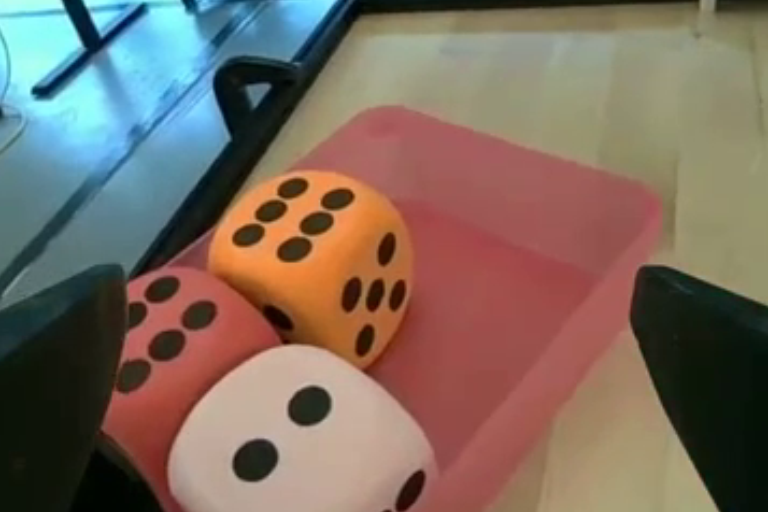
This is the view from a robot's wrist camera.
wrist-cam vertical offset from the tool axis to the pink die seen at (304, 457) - 0.12 metres down
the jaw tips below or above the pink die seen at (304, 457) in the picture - above
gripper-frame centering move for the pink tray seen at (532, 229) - 0.12 metres right, 0.11 metres down
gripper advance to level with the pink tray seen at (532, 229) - 0.27 metres
